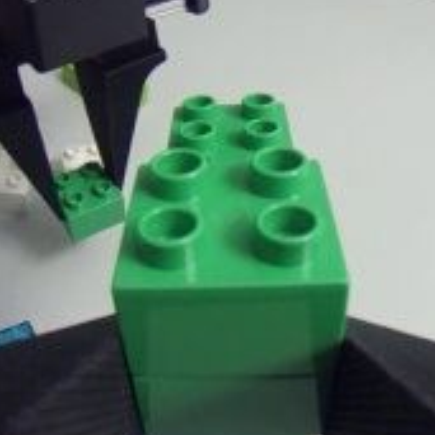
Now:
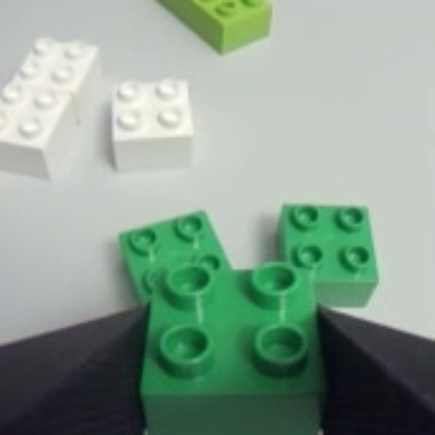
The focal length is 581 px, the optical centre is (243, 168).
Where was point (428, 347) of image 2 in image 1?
on the gripper
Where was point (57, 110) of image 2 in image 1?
hidden
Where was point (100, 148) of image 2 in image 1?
hidden
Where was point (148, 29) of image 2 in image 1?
[66, 104]
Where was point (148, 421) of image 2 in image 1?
on the gripper
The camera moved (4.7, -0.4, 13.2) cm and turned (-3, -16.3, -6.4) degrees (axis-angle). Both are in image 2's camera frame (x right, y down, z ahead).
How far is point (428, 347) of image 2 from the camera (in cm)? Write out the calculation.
In image 1: it moves with the camera, so can't triangulate
Depth: about 7.4 cm
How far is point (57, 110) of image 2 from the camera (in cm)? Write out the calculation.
In image 1: hidden, so can't triangulate
Depth: about 22.5 cm
